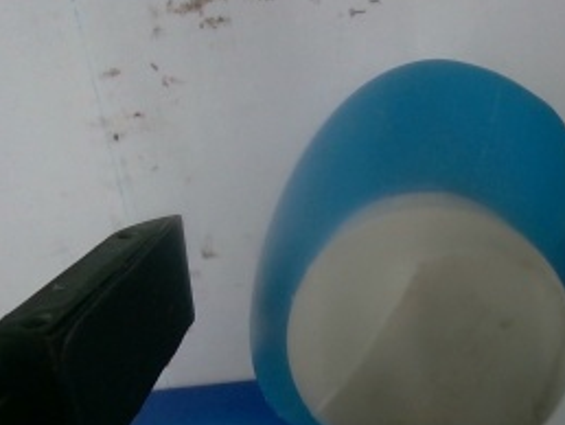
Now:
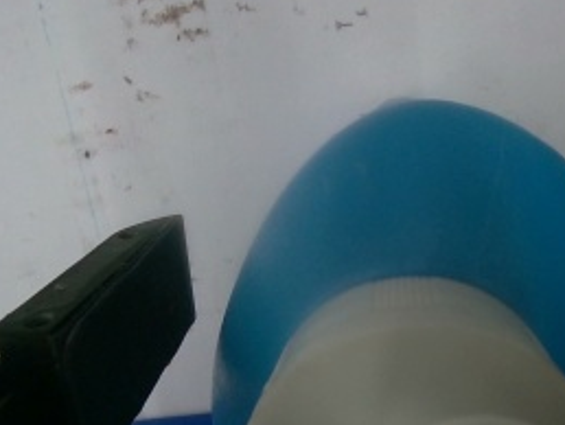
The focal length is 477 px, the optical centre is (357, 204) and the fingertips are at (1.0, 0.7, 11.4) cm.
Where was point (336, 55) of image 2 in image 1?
[349, 41]
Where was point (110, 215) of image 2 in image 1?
[137, 195]
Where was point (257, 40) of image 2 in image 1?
[275, 27]
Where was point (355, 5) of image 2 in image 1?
out of view
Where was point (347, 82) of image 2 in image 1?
[360, 65]
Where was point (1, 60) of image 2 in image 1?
[36, 49]
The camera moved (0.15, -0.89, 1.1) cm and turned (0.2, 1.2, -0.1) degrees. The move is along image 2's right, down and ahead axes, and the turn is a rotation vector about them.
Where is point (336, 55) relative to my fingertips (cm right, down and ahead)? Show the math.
Match in image 1: (349, 41)
Lens distortion: small
Corrected for the turn = (349, 41) rotated by (-0.2, -1.2, 0.1) degrees = (339, 43)
Shift in y = 43 - 55 = -12 px
Pixels from centre = 43 - 204 = -161 px
Depth = (focal length * move down - pixels from centre * move ahead) / shift = (477 * (-0.89) - (-161) * 1.1) / (-12) = (-424.53 - (-177.1)) / (-12) = -247.43 / (-12) = 20.6 cm
Right of the camera = (x - centre x) * depth / focal length = (336 - 357) * 20.6 / 477 = -0.9 cm
Down from the camera = (y - centre y) * depth / focal length = (55 - 204) * 20.6 / 477 = -6.4 cm
Offset = (right, down, depth) - fingertips = (-0.9, -6.4, 20.6) - (1.0, 0.7, 11.4) = (-1.9, -7.1, 9.2) cm
Between the fingers? no
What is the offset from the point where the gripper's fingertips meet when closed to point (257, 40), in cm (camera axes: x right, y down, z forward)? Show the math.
Match in image 1: (275, 27)
Lens distortion: small
Corrected for the turn = (275, 27) rotated by (-0.2, -1.2, 0.1) degrees = (265, 28)
Shift in y = 28 - 40 = -12 px
Pixels from centre = 28 - 204 = -176 px
Depth = (focal length * move down - pixels from centre * move ahead) / shift = (477 * (-0.89) - (-176) * 1.1) / (-12) = (-424.53 - (-193.6)) / (-12) = -230.93 / (-12) = 19.2 cm
Right of the camera = (x - centre x) * depth / focal length = (257 - 357) * 19.2 / 477 = -4.0 cm
Down from the camera = (y - centre y) * depth / focal length = (40 - 204) * 19.2 / 477 = -6.6 cm
Offset = (right, down, depth) - fingertips = (-4.0, -6.6, 19.2) - (1.0, 0.7, 11.4) = (-5.0, -7.3, 7.8) cm
Between the fingers? no
